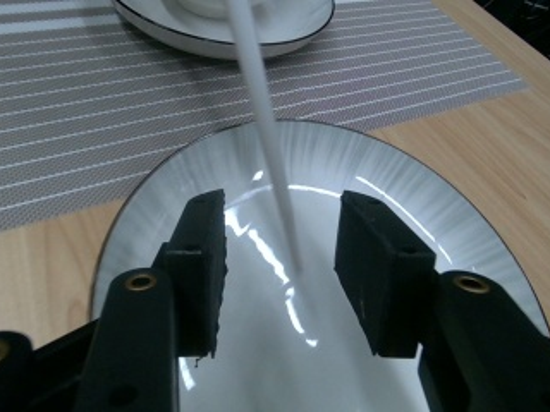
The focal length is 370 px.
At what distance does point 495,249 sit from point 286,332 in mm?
104

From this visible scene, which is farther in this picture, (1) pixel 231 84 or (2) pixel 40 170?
(1) pixel 231 84

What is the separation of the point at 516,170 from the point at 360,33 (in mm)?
172

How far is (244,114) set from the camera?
245 mm

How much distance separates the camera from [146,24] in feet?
0.752

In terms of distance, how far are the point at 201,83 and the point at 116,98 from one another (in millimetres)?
58

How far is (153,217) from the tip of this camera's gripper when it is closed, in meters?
0.063

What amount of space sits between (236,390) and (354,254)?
8.5 centimetres

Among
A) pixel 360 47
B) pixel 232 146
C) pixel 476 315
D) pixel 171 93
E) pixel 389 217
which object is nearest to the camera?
pixel 476 315

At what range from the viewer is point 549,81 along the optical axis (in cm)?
37.4

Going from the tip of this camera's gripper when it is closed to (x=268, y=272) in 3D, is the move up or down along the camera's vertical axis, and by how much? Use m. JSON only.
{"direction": "down", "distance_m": 0.025}

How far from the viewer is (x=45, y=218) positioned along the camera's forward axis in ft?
0.563

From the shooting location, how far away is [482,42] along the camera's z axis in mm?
389

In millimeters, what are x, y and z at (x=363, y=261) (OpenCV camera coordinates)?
(20, 13, 88)

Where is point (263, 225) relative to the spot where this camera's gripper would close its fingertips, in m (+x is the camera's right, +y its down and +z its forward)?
(-0.005, 0.003, 0.072)

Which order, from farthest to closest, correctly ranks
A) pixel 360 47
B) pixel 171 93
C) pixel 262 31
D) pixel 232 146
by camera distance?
pixel 360 47
pixel 262 31
pixel 171 93
pixel 232 146

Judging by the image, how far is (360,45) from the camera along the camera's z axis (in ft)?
1.081

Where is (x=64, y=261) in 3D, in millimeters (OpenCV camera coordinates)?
(-96, 26, 163)

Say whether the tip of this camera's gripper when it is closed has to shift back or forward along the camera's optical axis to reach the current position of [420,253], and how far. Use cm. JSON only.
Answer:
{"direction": "back", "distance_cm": 3.8}

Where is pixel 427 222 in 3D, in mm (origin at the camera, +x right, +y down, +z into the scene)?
(77, 8, 197)

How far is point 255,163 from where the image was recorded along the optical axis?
0.185 m

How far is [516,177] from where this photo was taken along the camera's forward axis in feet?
0.917

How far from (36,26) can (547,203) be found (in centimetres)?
37.3

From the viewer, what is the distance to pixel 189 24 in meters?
0.280

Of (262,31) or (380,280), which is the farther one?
(262,31)

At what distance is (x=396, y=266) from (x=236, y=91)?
0.208m

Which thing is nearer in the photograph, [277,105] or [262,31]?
[277,105]
